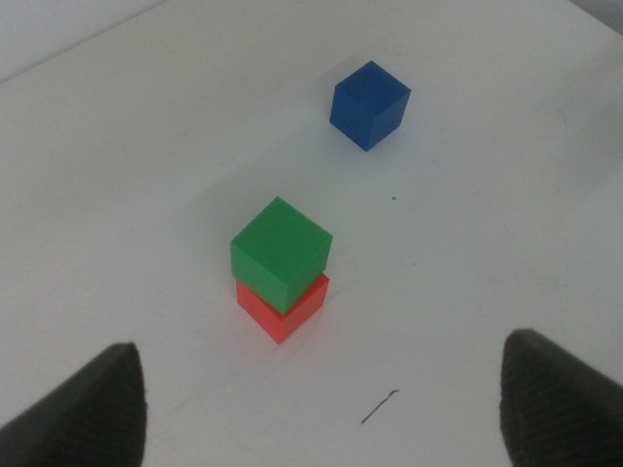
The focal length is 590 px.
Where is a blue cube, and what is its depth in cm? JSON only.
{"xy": [369, 95], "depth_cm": 55.0}
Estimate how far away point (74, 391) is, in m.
0.10
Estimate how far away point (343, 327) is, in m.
0.48
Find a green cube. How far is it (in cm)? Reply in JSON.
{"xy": [279, 248], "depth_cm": 38.0}
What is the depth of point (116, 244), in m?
0.52
